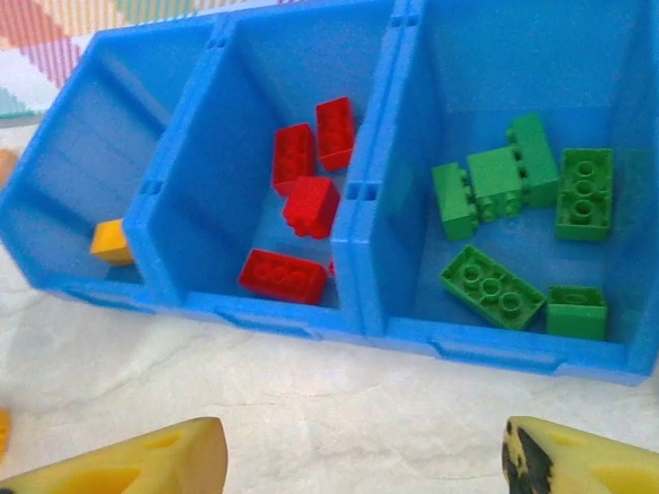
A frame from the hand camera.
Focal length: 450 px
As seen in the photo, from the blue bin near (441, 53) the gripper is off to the left.
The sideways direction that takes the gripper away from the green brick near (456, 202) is left.
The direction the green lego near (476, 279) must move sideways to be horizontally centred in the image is left.
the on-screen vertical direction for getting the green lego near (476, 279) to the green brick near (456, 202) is up
